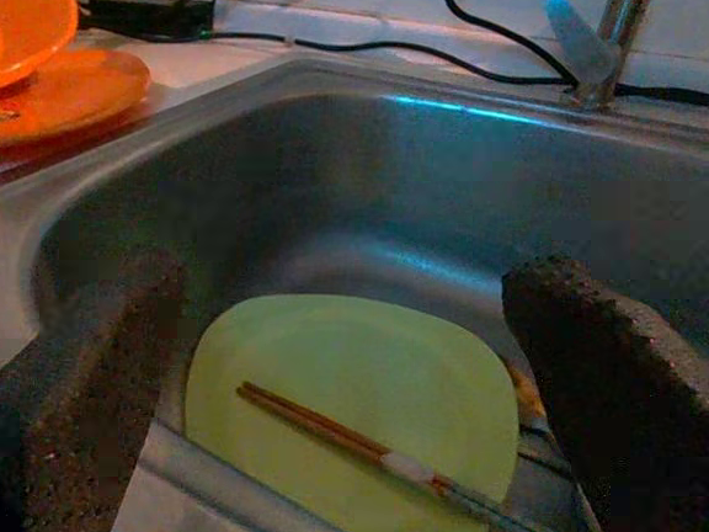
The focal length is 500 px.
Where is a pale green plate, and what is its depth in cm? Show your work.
Position in the image: (352, 400)
Edges: (188, 375), (516, 453)
Size in pixels = √((516 - 188)² + (453 - 375)²) = 337 px
True size ≈ 22.5 cm
Depth = focal length × true size / size in pixels = 500 × 22.5 / 337 = 33.4 cm
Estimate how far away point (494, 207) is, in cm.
42.0
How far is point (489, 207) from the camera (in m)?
0.42
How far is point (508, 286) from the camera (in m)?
0.10
